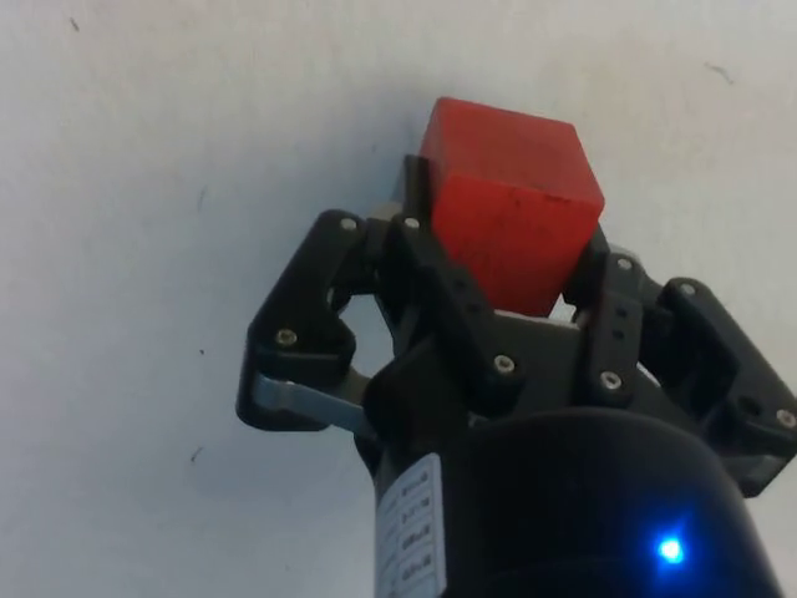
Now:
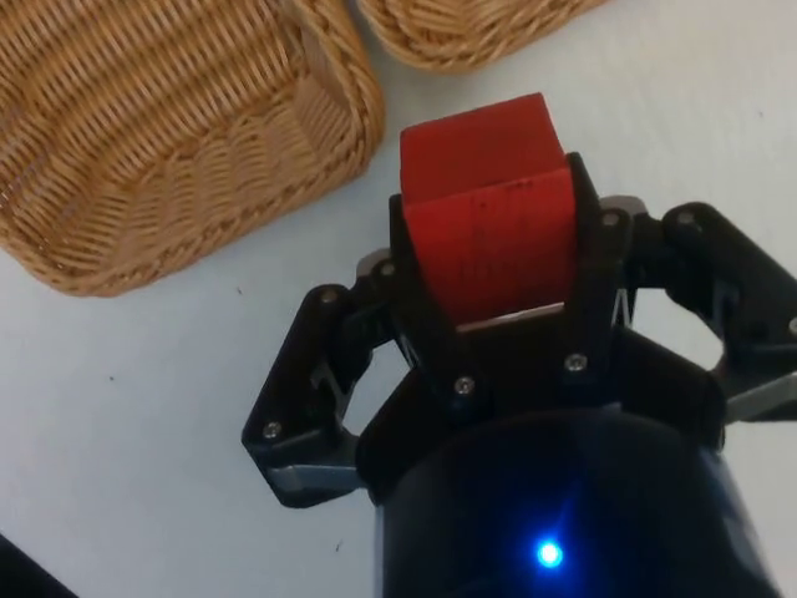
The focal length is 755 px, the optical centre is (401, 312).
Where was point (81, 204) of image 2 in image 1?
out of view
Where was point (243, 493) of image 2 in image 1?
[64, 368]
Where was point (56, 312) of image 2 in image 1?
out of view
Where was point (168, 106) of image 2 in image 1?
out of view
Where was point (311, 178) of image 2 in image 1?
out of view
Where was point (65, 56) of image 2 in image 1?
out of view
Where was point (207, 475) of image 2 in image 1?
[11, 334]
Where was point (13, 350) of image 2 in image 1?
out of view
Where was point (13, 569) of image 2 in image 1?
out of view
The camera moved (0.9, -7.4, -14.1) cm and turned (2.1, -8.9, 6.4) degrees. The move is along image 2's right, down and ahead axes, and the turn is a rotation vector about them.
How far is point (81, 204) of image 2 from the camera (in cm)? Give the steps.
Same point in image 1: out of view, so can't triangulate
Depth ≈ 39.2 cm
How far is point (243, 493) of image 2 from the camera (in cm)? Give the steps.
Same point in image 1: (64, 368)
Lens distortion: small
Corrected for the turn = (64, 368) rotated by (-2.1, 8.9, -6.4) degrees = (204, 421)
Shift in y = 421 − 493 = -72 px
Pixels from centre = 421 − 312 = 109 px
Depth = (focal length × move down − pixels from centre × move ahead) / shift = (755 × (-7.4) − 109 × (-14.1)) / (-72) = (-5587 − (-1536.9)) / (-72) = -4050.1 / (-72) = 56.3 cm
